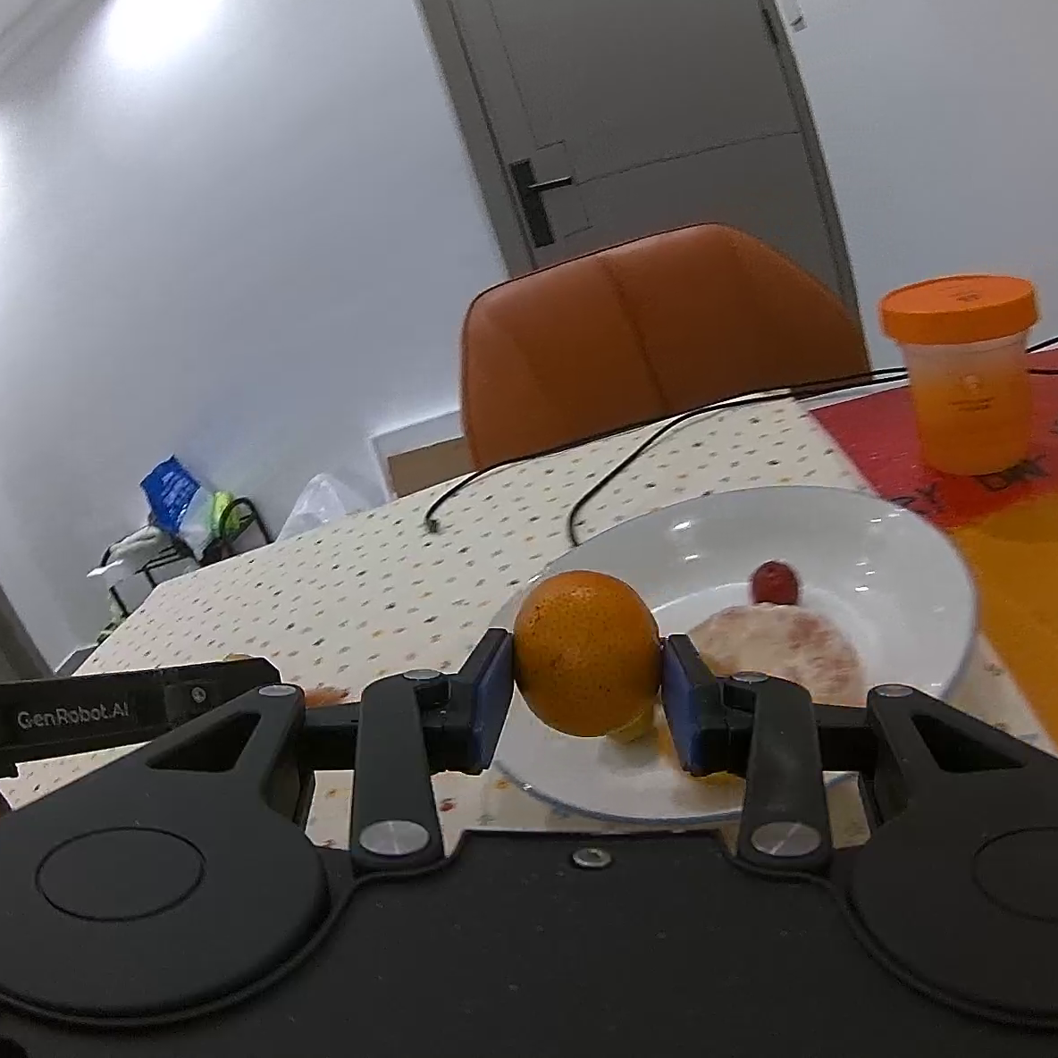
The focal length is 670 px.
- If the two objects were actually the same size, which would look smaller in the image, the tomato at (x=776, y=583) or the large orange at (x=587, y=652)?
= the tomato
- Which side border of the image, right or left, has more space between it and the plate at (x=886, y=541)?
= left
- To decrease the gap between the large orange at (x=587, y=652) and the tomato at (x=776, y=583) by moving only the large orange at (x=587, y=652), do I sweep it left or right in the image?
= right
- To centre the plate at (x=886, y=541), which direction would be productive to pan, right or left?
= right
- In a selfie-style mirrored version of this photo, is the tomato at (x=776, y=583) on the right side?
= no
